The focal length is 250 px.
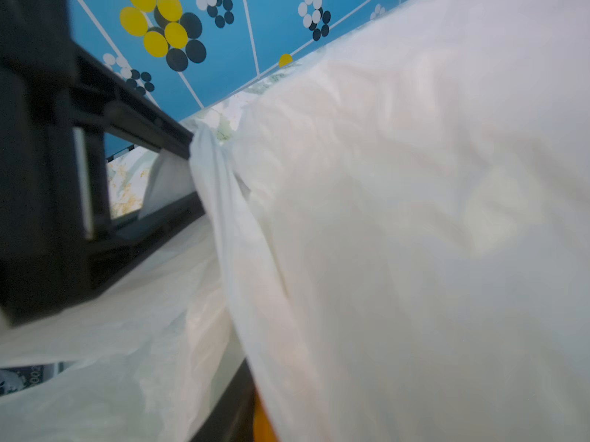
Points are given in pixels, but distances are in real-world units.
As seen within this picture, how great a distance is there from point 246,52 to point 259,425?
433 millimetres

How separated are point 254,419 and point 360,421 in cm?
4.0

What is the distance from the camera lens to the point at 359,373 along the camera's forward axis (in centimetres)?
10.2

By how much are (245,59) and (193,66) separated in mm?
78

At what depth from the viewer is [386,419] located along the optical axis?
0.066 m

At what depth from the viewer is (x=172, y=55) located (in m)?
0.340

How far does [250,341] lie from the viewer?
9.6 cm

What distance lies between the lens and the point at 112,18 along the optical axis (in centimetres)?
29.3

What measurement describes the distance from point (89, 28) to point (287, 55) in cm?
26.4

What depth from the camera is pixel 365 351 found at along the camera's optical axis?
106 millimetres

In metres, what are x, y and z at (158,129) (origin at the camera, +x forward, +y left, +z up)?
(0.092, 0.050, 0.031)

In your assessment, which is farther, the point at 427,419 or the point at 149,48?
the point at 149,48

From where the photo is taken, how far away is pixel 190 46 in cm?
34.3

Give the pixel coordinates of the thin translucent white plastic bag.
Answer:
(436,229)

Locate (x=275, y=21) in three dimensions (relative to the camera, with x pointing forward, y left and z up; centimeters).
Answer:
(37.7, 2.9, 28.8)

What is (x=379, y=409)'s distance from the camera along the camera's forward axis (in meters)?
0.071

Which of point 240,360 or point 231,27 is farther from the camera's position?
point 231,27

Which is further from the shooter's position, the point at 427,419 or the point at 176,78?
the point at 176,78
